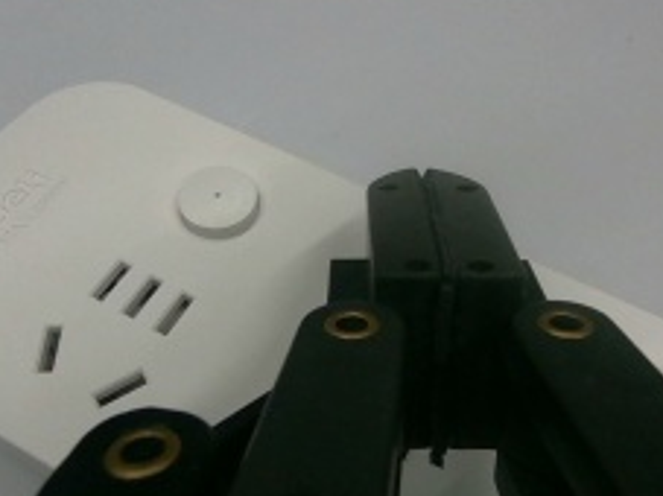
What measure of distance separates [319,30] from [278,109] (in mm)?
35

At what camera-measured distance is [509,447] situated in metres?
0.08

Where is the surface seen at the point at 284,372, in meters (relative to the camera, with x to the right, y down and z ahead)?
(-0.005, 0.013, 0.068)

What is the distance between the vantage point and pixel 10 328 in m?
0.10

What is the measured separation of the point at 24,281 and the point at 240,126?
0.08 meters

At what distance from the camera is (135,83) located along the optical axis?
7.08 inches

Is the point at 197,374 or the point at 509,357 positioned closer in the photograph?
the point at 509,357

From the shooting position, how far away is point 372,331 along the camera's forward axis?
0.07 m

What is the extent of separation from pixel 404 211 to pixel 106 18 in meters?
0.14

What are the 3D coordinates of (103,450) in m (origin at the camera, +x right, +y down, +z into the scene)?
(-0.022, 0.020, 0.062)

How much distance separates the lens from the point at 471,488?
0.08 metres

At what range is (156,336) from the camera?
4.06 inches

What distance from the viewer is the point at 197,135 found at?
12.7 centimetres

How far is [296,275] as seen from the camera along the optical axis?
0.11 m

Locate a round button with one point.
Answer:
(217, 199)

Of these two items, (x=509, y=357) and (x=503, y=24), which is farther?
(x=503, y=24)

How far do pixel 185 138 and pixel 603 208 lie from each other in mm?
102

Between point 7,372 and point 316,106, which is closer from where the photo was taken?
point 7,372
